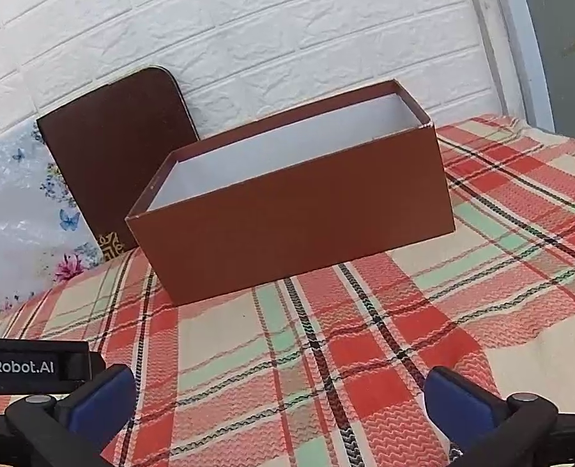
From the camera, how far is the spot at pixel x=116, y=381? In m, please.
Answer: Estimated at 0.110 m.
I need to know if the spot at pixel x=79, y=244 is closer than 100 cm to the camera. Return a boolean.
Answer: true
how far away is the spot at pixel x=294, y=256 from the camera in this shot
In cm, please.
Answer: The camera is 43.0 cm from the spot at pixel x=294, y=256.
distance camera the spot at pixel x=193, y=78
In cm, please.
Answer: Roughly 65.3 cm.
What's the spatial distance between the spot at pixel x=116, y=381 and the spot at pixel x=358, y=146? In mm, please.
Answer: Looks like 299 mm.
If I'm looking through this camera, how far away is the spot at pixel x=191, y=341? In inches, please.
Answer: About 15.7 in.
